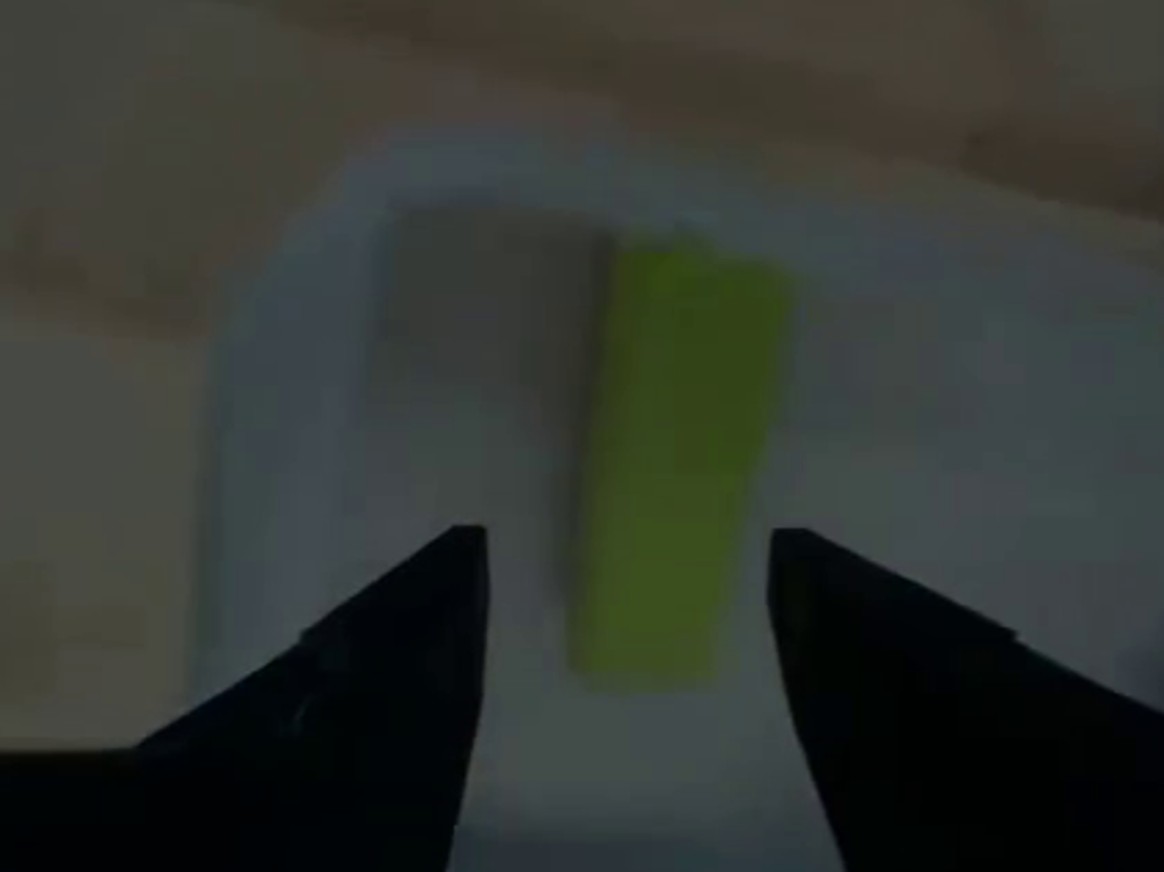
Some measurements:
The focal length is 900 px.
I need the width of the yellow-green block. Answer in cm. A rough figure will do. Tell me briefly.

3 cm, roughly.

